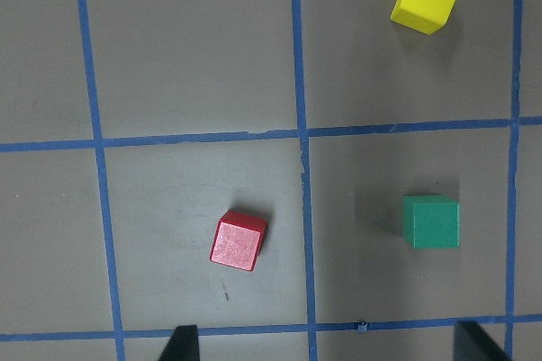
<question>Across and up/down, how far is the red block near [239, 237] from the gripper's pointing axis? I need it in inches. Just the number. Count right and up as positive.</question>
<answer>-2.8, -1.4</answer>
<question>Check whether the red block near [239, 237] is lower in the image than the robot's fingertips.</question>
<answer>no</answer>
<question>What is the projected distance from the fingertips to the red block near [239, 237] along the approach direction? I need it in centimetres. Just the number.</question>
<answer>28.9</answer>
